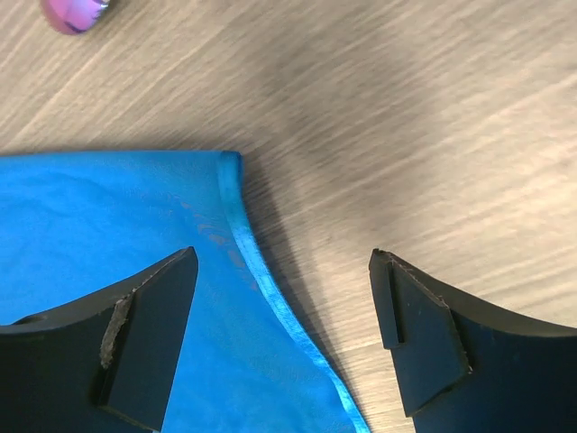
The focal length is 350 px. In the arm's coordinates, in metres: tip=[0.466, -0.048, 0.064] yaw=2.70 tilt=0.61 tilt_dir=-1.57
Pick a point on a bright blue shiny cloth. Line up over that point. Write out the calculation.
Bright blue shiny cloth: at (91, 218)
Where the gripper would land: (309, 222)
Error right in the image ≈ -0.146 m
Error up in the image ≈ -0.012 m
Image right, in the arm's axes = (cos(yaw), sin(yaw)) = (cos(2.70), sin(2.70)) = (-0.904, 0.427)
Image up, in the arm's axes = (-sin(yaw), cos(yaw)) = (-0.427, -0.904)
Move = error right * image right + error up * image up = -0.146 * (-0.904, 0.427) + (-0.012) * (-0.427, -0.904) = (0.137, -0.051) m
New position = tip + move = (0.466, -0.048) + (0.137, -0.051) = (0.603, -0.099) m
Distance to move = sqrt(0.137^2 + (-0.051)^2) = 0.146 m
Already lined up (within 0.02 m)? 0.146 >= 0.02, so no
